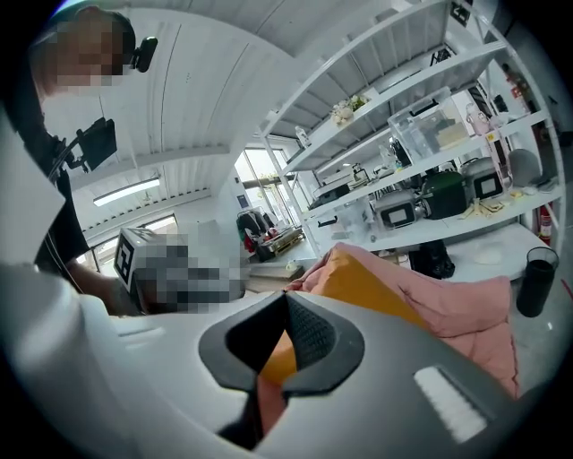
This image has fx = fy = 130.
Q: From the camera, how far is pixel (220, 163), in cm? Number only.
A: 279.4
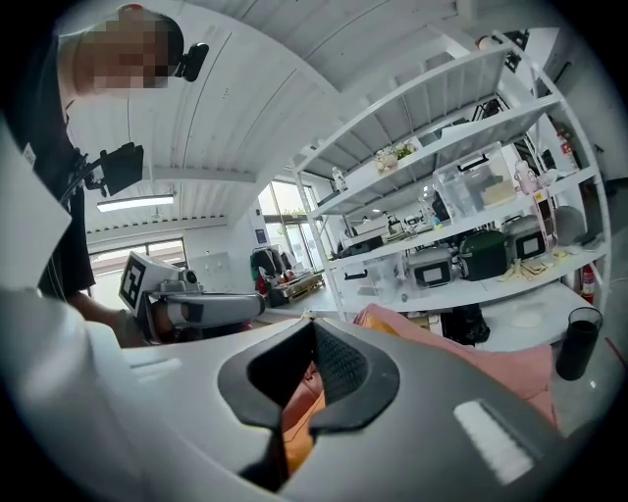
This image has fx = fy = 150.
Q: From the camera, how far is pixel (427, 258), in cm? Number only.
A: 83.6
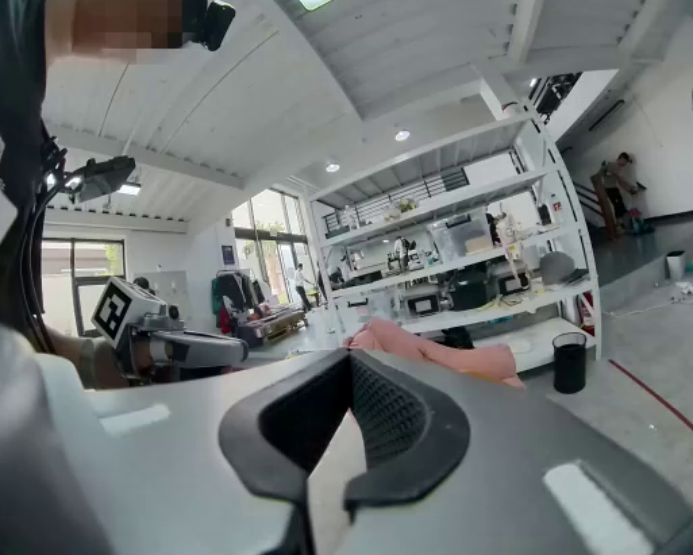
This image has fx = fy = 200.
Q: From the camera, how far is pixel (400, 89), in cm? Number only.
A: 155.6
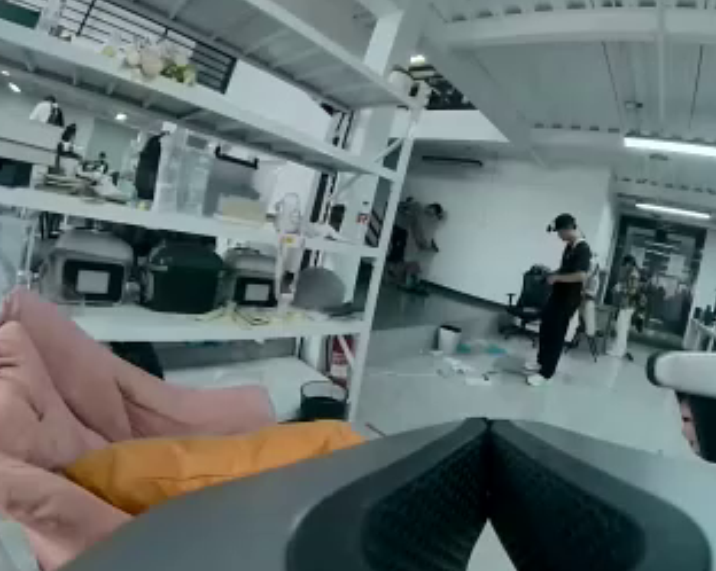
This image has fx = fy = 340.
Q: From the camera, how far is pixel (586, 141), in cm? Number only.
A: 308.6
